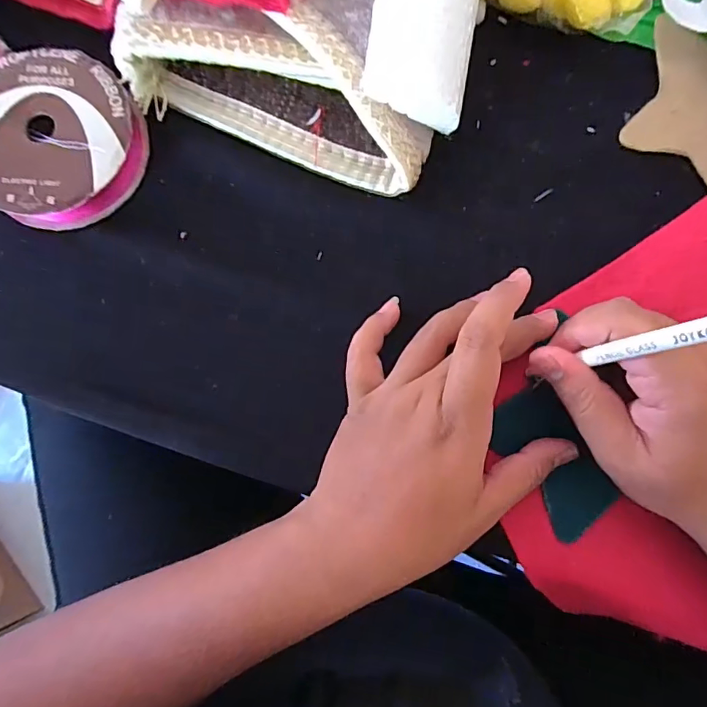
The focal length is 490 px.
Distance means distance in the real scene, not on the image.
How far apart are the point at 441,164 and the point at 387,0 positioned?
8.0cm

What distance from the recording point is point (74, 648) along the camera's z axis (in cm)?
24.9

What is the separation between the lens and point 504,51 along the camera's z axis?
0.298 m

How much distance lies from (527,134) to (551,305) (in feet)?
0.346

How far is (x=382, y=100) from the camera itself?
0.255 meters

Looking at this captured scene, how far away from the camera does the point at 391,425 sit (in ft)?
0.762

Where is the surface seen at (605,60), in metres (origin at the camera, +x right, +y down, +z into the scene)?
(0.152, -0.175, 0.290)

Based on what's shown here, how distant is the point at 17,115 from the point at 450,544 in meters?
0.325

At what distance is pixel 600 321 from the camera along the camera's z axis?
206mm

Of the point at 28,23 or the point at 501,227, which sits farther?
the point at 28,23

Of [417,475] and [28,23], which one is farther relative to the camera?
[28,23]

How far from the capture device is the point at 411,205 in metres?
0.285

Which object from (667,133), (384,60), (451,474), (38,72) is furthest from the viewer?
(38,72)

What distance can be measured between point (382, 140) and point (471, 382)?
13.9cm

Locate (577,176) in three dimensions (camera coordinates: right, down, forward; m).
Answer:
(0.133, -0.104, 0.282)

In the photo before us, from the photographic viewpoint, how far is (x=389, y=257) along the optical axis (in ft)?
0.926

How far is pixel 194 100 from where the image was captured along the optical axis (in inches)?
11.92

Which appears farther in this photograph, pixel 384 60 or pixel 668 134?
pixel 668 134

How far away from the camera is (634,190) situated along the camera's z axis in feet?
0.910

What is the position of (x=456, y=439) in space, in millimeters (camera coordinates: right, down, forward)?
(48, 39, 216)

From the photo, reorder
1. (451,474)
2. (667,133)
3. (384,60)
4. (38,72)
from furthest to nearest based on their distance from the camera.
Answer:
(38,72) > (667,133) > (384,60) > (451,474)

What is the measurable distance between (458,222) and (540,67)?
11.0 centimetres

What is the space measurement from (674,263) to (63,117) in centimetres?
34.2
